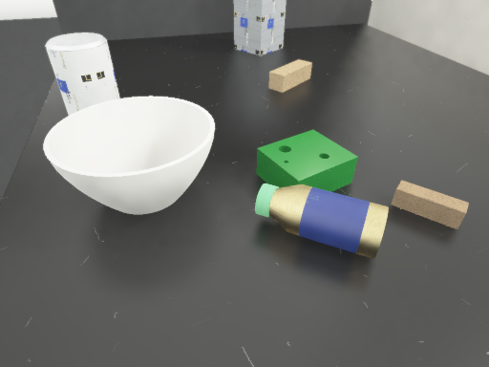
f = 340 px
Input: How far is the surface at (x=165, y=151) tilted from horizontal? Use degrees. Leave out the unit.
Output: 56
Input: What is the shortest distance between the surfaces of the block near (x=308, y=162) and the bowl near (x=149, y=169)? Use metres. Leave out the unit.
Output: 0.06
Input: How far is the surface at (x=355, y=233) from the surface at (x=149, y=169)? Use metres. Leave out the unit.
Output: 0.17
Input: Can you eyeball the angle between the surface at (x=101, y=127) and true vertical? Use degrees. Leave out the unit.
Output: 22
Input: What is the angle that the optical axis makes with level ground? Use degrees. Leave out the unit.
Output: 37
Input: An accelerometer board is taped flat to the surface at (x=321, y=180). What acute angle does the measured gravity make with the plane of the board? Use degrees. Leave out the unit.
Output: 0
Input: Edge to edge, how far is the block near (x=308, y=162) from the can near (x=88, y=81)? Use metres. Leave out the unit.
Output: 0.24
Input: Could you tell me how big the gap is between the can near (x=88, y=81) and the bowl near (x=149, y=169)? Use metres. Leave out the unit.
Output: 0.09
